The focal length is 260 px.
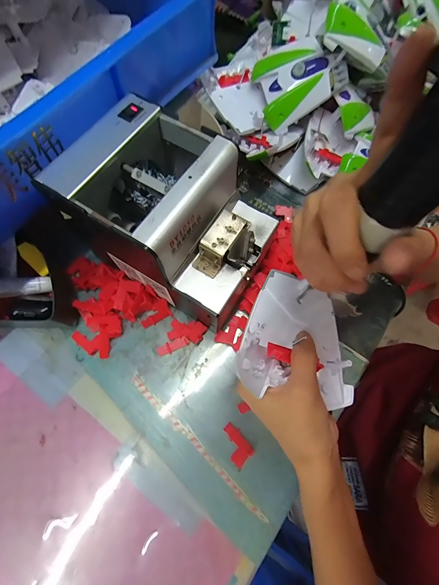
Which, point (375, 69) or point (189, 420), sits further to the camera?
point (375, 69)

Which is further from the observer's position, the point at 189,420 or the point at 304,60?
the point at 304,60

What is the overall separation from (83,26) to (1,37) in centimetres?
9.0

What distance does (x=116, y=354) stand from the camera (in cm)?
30.5

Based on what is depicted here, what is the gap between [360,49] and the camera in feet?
1.012

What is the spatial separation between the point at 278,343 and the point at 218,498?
17.3 cm

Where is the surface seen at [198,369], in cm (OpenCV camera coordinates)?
(-2.4, 8.9, 30.3)

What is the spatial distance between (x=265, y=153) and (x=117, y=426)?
0.361 metres

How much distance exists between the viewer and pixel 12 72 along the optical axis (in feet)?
0.837

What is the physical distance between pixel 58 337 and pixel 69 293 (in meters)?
0.053

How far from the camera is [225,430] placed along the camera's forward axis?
277 millimetres

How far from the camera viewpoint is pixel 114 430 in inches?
10.99

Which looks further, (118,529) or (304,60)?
(304,60)

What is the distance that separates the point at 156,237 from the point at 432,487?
29.4cm

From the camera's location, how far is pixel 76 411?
28.5 cm

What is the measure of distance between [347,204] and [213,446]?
259mm

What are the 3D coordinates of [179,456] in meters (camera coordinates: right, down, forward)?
(-0.041, 0.169, 0.271)

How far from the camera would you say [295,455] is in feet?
0.630

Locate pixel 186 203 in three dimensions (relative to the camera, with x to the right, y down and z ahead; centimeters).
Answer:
(-2.6, -6.9, 20.7)

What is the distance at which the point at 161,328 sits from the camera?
316mm

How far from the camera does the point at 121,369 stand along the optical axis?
0.299 m
